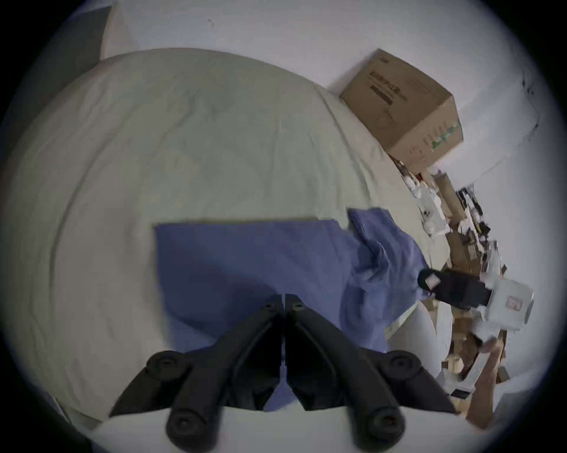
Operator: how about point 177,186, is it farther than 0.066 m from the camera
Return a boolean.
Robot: True
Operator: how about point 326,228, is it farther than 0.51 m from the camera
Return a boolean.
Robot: False
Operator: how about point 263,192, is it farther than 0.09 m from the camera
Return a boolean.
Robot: True
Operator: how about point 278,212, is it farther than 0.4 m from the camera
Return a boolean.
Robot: False
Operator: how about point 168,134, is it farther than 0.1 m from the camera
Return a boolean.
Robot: True
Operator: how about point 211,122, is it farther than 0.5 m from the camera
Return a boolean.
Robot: False
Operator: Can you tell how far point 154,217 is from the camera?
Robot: About 0.129 m.
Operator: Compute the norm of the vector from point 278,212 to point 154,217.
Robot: About 0.136 m.
